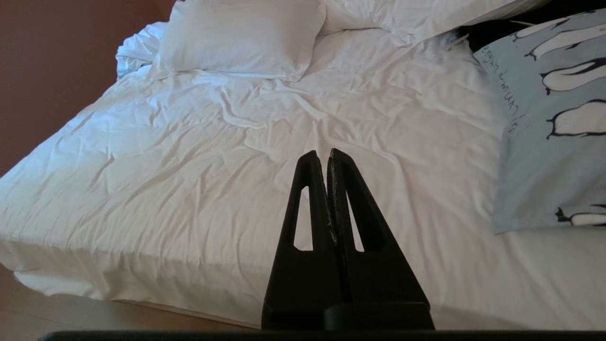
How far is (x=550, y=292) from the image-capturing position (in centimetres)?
40.7

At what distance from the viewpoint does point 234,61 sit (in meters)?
1.15

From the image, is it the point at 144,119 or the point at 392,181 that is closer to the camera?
the point at 392,181

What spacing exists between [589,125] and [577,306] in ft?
0.78

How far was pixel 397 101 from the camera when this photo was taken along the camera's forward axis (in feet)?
2.56

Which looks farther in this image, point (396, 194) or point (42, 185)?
point (42, 185)

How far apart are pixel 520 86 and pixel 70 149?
1.35 m

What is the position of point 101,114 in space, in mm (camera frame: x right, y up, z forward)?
(-836, 242, 1250)

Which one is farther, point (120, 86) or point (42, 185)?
point (120, 86)

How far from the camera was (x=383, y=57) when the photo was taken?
0.96 metres

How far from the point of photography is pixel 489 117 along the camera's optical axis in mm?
652

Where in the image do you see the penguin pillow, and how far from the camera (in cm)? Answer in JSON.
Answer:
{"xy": [549, 133], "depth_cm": 42.9}

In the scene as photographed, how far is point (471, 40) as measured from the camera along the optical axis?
859mm

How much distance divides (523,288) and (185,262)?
589 millimetres

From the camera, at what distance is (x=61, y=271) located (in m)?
0.90

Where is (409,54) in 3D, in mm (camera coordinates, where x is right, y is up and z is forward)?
(329, 366, 936)

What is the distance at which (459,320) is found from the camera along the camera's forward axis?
438 mm

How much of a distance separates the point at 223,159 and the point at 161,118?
1.426 ft
